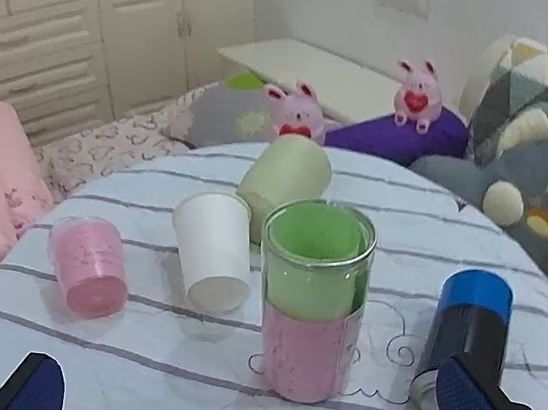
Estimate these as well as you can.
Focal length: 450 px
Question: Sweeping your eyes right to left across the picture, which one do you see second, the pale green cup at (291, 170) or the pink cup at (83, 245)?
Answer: the pink cup

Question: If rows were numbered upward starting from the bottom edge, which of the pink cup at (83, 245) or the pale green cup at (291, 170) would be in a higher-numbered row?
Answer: the pale green cup

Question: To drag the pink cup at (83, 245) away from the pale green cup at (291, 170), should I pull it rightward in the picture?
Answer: no

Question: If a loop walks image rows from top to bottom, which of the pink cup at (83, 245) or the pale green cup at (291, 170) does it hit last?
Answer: the pink cup

